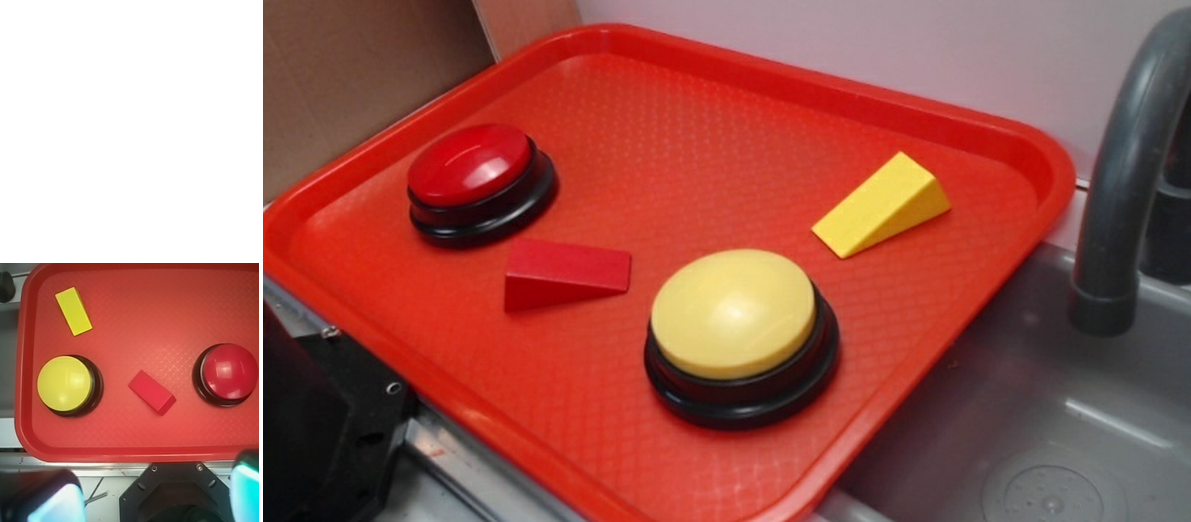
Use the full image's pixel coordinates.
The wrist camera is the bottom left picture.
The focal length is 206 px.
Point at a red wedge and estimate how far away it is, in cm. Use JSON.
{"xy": [152, 392], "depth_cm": 27.0}
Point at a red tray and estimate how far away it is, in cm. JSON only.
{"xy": [158, 442], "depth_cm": 28.3}
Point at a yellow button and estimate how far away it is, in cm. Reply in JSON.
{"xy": [66, 383], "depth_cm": 24.8}
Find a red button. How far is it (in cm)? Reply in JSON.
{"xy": [227, 373], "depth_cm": 25.5}
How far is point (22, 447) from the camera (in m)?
0.284
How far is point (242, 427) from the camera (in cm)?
28.6
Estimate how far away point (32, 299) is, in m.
0.282
